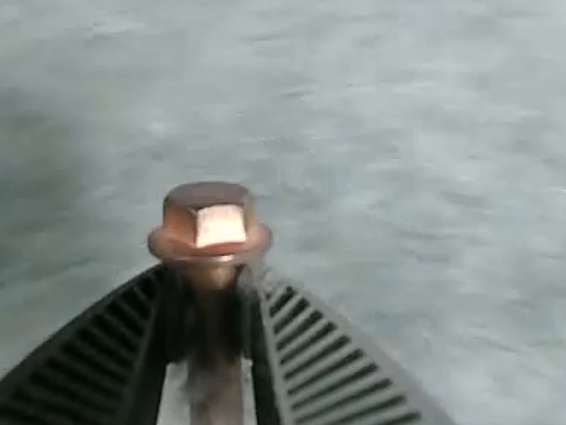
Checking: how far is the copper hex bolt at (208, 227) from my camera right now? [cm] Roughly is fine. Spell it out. twelve centimetres
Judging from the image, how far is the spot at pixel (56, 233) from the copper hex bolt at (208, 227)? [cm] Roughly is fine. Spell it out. eleven centimetres
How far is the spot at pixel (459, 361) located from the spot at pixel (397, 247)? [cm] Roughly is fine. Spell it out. four centimetres
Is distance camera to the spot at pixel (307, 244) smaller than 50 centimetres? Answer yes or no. yes
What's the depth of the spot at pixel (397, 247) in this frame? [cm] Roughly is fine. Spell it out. twenty-four centimetres
